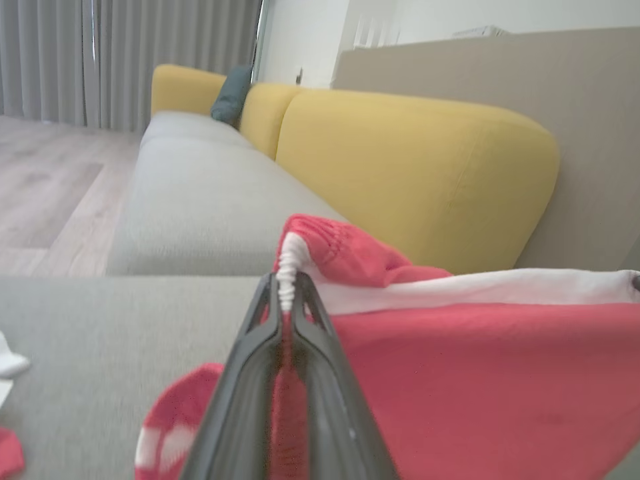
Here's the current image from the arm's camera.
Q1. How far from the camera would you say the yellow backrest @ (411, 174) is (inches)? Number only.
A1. 30.0

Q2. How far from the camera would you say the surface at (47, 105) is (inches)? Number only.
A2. 109.1

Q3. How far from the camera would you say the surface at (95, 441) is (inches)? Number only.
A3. 7.4

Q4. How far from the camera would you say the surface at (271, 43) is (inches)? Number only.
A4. 116.2

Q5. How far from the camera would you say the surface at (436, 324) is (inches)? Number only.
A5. 5.2

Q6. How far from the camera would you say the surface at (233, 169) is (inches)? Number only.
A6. 39.5

